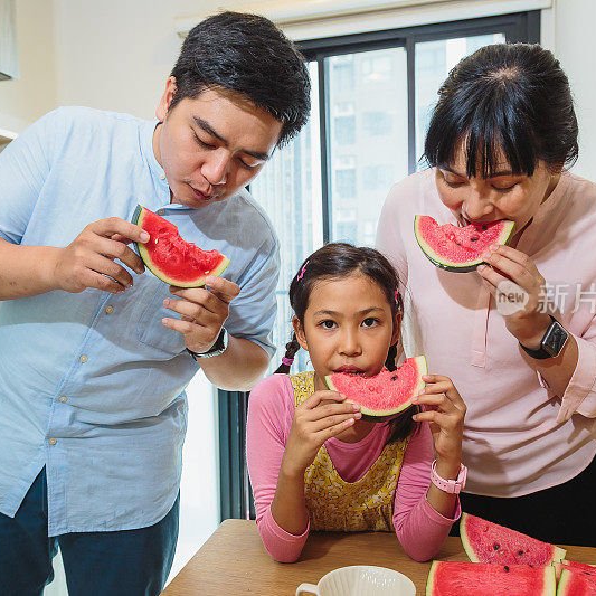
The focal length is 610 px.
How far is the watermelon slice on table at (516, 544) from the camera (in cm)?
132.3
